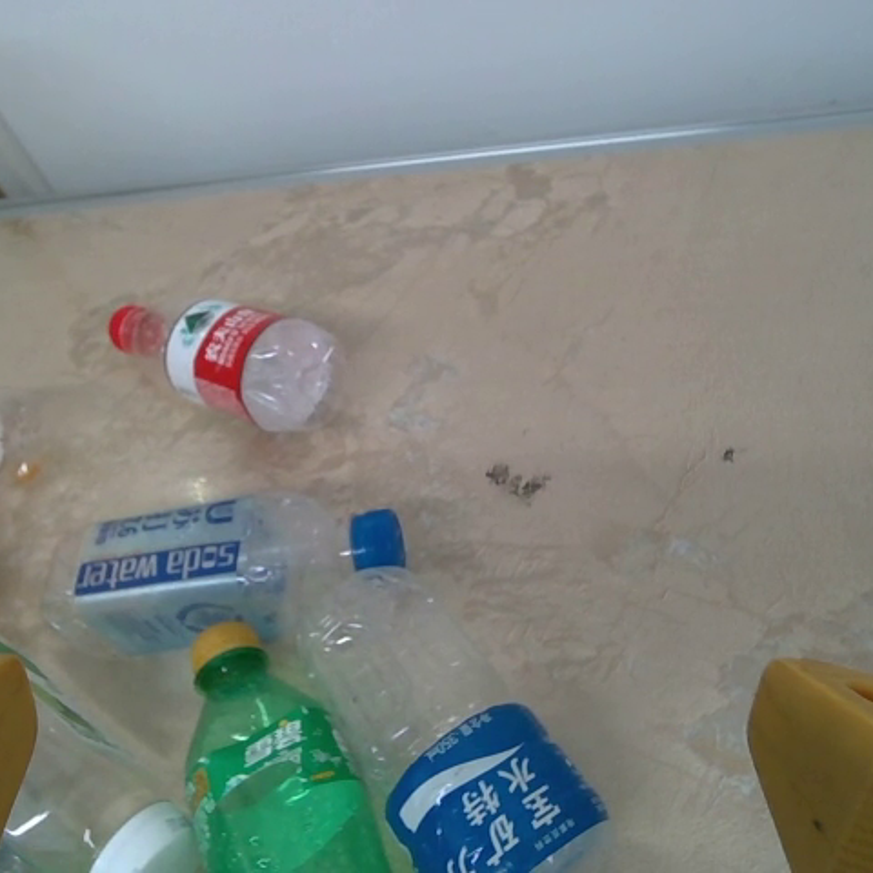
can u tell if the white cap located at <157, 841> is left or right of gripper
left
Compute the distance between the fingertips and the yellow cap located at <233, 635>. Give it in mm.
228 mm
I need to line up with the green bottle. How far sideways? Give it in mm.
38 mm to the left
Fingertips to the blue label located at <213, 559>: how far? Give it in mm.
224 mm
